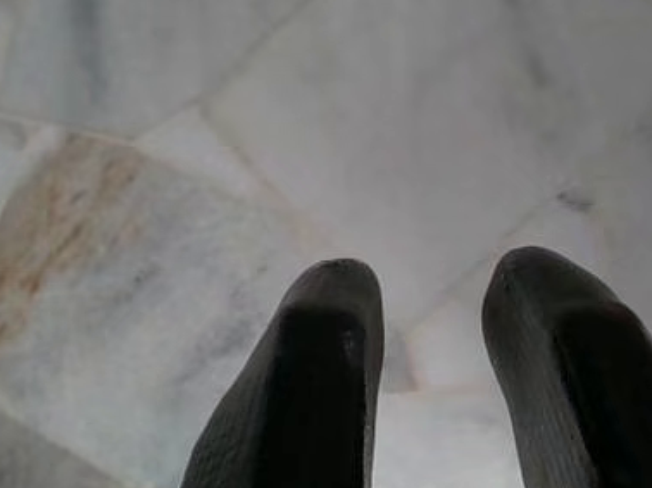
<question>Can you tell how far pixel (359,128) is from the camera? (in millimeters)</question>
<answer>698 mm</answer>
<question>How far is pixel (602,28) from where the picture was taken? (in millimeters)</question>
<answer>635 mm</answer>
<question>Using depth, how far is pixel (630,259) from pixel (504,0)? (in millimeters)</question>
<answer>274 mm</answer>
<question>Guess how far pixel (504,0) is from the lens. (in millimeters)</question>
<answer>663 mm</answer>
<question>Say which is nearer to the lens: pixel (590,118) or pixel (249,140).</question>
<answer>pixel (590,118)</answer>
<question>distance from camera to pixel (328,152)? (in millimeters)</question>
<answer>705 mm</answer>
<question>How far back from the lens is pixel (630,259)? (in millimeters)</question>
<answer>618 mm</answer>
